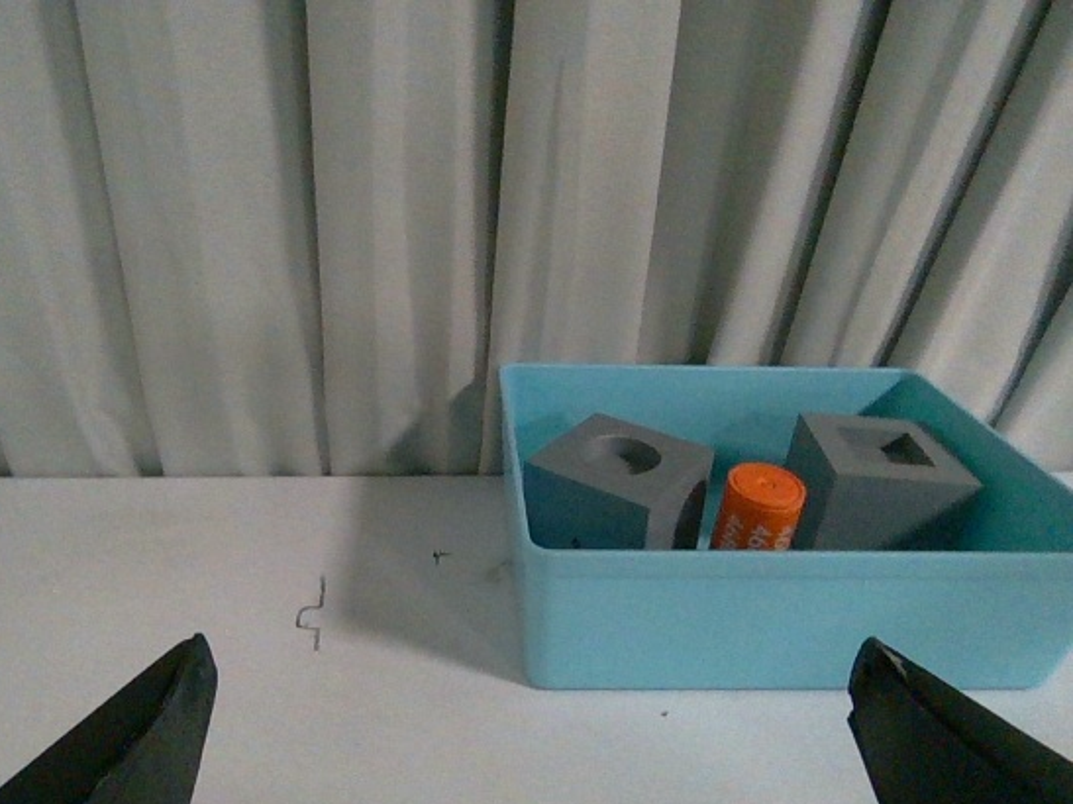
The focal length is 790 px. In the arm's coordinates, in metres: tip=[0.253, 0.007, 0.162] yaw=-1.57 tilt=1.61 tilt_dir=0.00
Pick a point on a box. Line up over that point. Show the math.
Box: at (760, 610)
Where the gripper would land: below the picture
Gap right in the picture ≈ 0.161 m
Gap up in the picture ≈ 0.248 m
Picture right, in the arm's axes = (cos(yaw), sin(yaw)) = (cos(-1.57), sin(-1.57)) = (0.001, -1.000)
Picture up, in the arm's axes = (-sin(yaw), cos(yaw)) = (1.000, 0.001)
Move = gap right × picture right + gap up × picture up = 0.161 × (0.001, -1.000) + 0.248 × (1.000, 0.001) = (0.248, -0.161) m
Goal = tip + move = (0.253, 0.007) + (0.248, -0.161) = (0.501, -0.154) m
Distance to move = √(0.248² + (-0.161)²) = 0.296 m
Lined up to begin with (within 0.02 m)? 0.296 ≥ 0.02, so no
